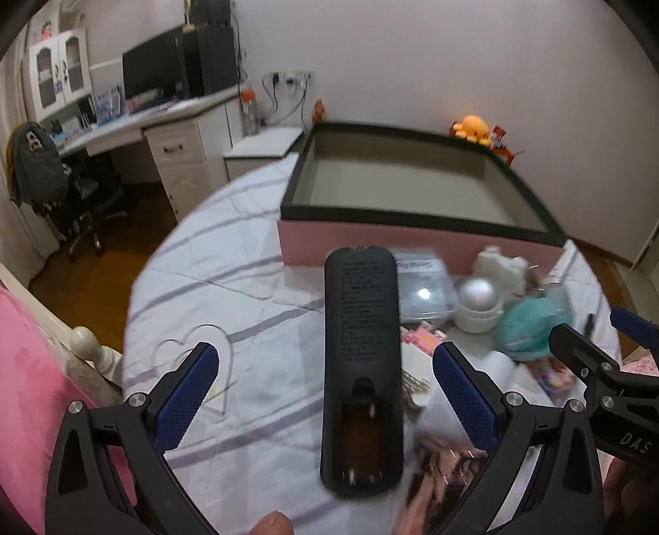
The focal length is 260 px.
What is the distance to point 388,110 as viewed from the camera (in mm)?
1163

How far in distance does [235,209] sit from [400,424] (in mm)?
262

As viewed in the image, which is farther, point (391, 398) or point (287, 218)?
point (287, 218)

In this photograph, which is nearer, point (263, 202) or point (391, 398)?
point (391, 398)

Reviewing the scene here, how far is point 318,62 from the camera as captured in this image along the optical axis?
1009mm

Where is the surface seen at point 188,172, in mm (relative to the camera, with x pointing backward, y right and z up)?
(-977, -629, 430)

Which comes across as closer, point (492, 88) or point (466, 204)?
point (466, 204)

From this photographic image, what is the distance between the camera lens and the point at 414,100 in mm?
1093

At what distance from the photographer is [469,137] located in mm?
989

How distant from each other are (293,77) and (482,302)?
4.602 feet

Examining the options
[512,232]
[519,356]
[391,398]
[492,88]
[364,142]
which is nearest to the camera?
[391,398]

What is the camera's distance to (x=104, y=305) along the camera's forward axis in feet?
3.167

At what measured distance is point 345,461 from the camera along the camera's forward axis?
0.103 m

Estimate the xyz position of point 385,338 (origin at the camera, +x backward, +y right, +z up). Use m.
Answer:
(-0.135, 0.031, -0.039)

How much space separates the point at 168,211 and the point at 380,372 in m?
1.827

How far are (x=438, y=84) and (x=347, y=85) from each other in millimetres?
481

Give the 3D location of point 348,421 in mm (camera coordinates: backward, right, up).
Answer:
(-115, 10, -79)

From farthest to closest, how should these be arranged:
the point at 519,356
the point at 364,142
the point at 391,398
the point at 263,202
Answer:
the point at 364,142 → the point at 263,202 → the point at 519,356 → the point at 391,398

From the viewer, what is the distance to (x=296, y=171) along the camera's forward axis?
23.1 cm

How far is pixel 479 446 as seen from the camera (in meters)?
0.060

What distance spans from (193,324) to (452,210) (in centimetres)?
29.6

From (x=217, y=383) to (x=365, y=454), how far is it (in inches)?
4.02

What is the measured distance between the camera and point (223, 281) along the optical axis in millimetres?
203
